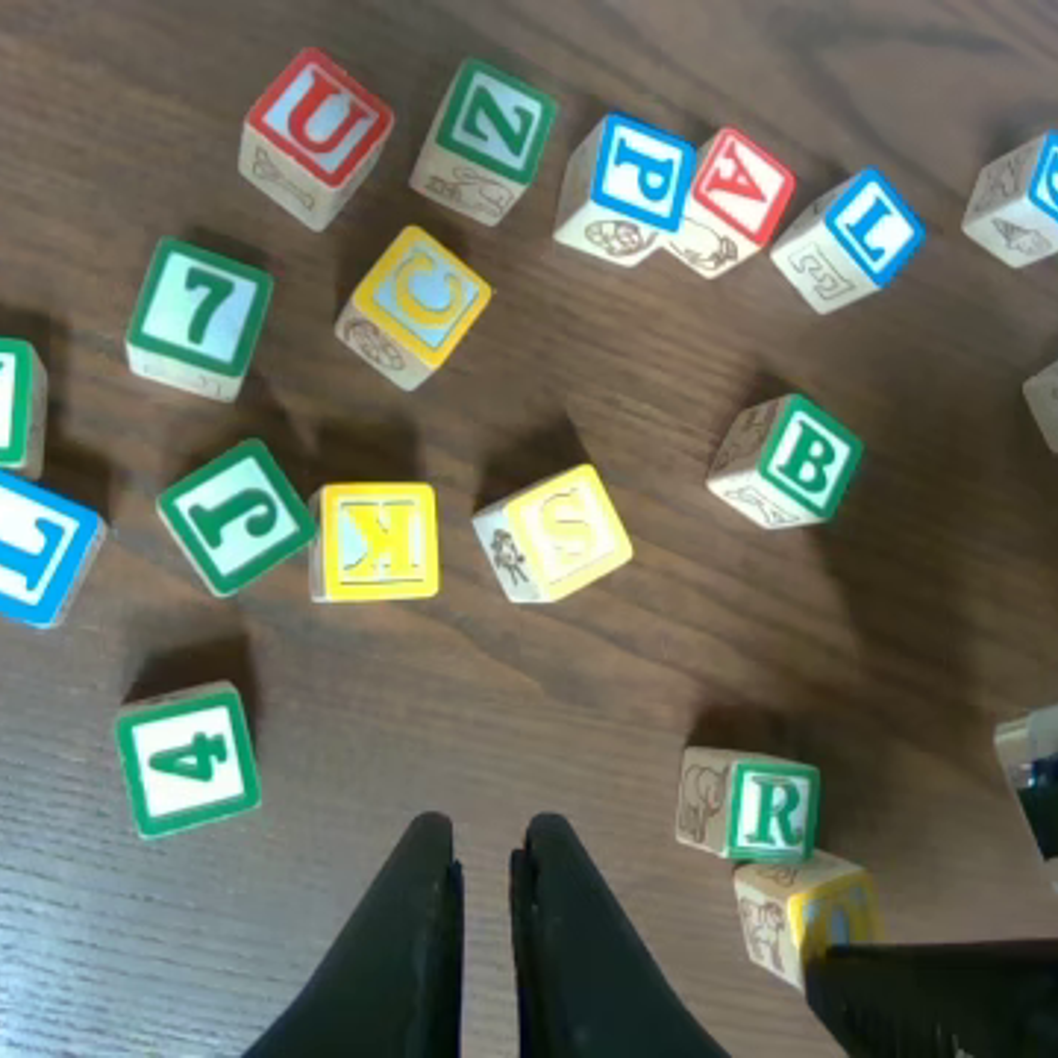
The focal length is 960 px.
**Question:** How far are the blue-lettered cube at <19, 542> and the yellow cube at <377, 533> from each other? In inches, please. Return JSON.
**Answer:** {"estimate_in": 3.4}

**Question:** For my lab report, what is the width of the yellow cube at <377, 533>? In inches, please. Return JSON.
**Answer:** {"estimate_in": 1.2}

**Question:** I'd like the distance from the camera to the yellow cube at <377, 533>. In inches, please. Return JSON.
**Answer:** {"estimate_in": 9.8}

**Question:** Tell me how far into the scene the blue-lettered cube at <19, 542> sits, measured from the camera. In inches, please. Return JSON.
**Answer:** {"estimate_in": 8.8}

